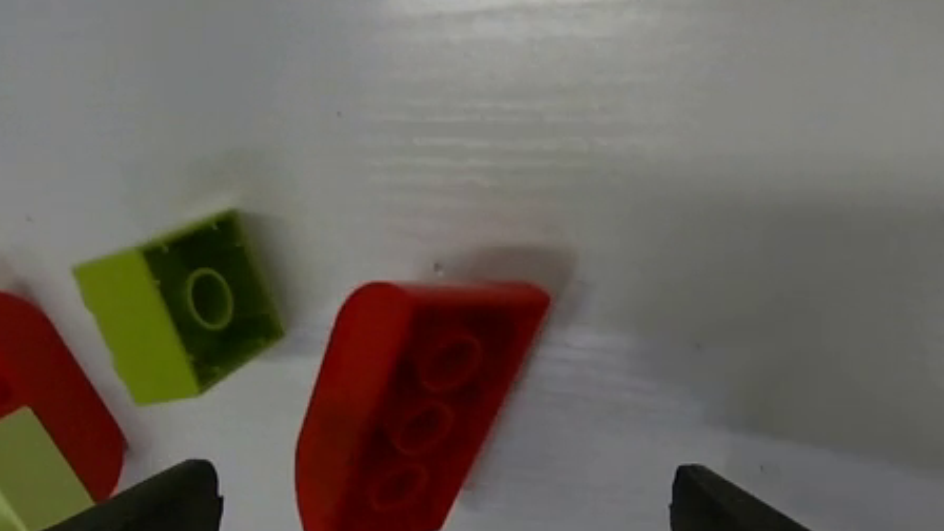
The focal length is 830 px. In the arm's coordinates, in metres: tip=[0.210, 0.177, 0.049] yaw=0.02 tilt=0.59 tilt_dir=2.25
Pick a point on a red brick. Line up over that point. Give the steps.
Red brick: pixel (414, 414)
Where the gripper would land: (487, 428)
Offset right in the image ≈ -0.008 m
Offset up in the image ≈ 0.009 m
Image right, in the arm's axes = (cos(yaw), sin(yaw)) = (cos(0.02), sin(0.02)) = (1.000, 0.020)
Image up, in the arm's axes = (-sin(yaw), cos(yaw)) = (-0.020, 1.000)
Move = offset right × image right + offset up × image up = -0.008 × (1.000, 0.020) + 0.009 × (-0.020, 1.000) = (-0.008, 0.009) m
Target = tip + move = (0.210, 0.177) + (-0.008, 0.009) = (0.202, 0.186) m
Length of the move = √((-0.008)² + 0.009²) = 0.012 m
Lined up before moving (within 0.02 m)? 0.012 < 0.02, so yes
